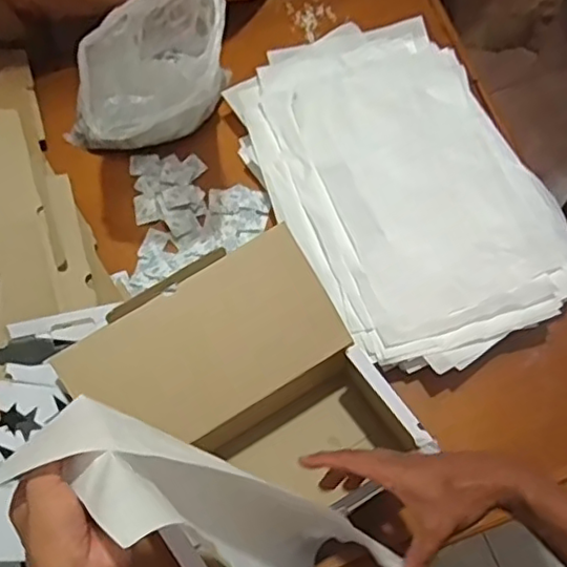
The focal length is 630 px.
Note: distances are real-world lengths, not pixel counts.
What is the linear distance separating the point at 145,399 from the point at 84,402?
20.6cm

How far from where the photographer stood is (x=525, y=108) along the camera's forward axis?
203.0 centimetres

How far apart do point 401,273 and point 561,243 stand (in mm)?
198

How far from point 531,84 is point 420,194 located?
1.394 m

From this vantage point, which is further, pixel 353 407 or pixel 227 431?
pixel 353 407

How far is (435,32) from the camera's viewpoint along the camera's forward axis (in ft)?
3.148

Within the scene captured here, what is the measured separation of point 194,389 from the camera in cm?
65.1

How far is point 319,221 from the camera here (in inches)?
31.96

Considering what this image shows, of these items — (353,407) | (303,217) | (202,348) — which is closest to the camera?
(202,348)

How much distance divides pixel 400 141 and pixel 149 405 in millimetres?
471

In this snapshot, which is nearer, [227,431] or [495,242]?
[227,431]

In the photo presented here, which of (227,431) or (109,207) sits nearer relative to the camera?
(227,431)

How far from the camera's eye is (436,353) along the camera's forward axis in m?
0.717

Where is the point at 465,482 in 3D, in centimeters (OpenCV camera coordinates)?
(13.9, 15.4, 46.6)

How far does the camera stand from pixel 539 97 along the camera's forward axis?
2001 millimetres

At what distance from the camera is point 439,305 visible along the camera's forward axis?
75.1 centimetres

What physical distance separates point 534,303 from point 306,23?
0.500m

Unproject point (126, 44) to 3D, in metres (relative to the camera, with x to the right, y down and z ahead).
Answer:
(-0.178, -0.253, 0.778)

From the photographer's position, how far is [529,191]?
0.841 m

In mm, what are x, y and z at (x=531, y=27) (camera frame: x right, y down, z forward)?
(359, -351, 1050)

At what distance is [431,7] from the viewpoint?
3.203 ft

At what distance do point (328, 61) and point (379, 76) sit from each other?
6.9 cm

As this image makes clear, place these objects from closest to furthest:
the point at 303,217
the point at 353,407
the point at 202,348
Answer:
1. the point at 202,348
2. the point at 353,407
3. the point at 303,217
